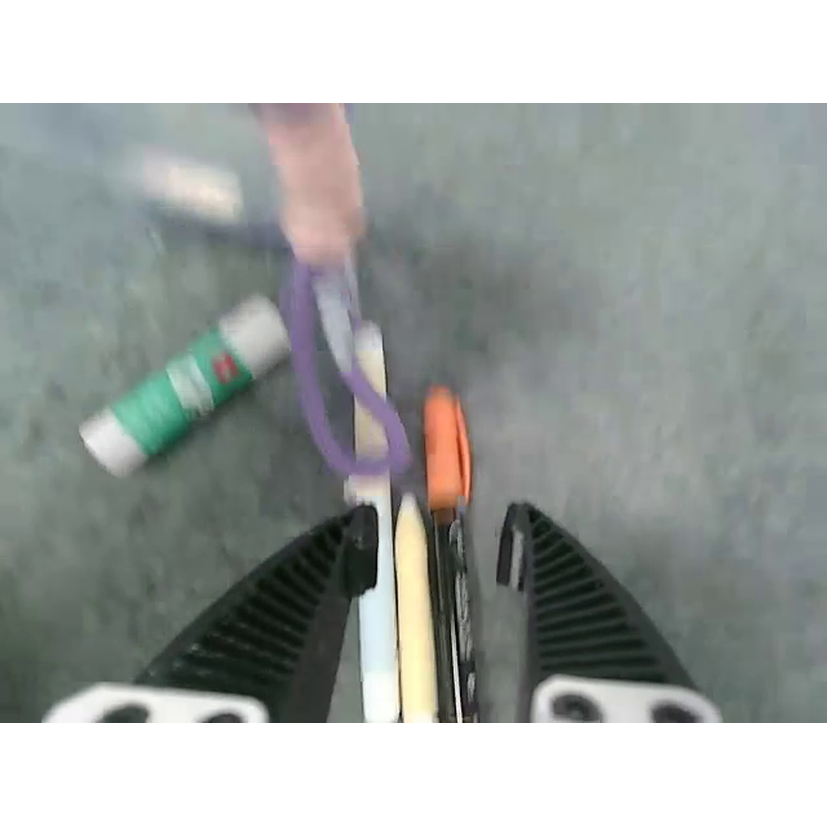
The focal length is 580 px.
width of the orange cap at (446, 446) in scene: 1.7cm
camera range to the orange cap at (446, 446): 21.2cm
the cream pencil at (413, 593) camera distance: 19.3cm
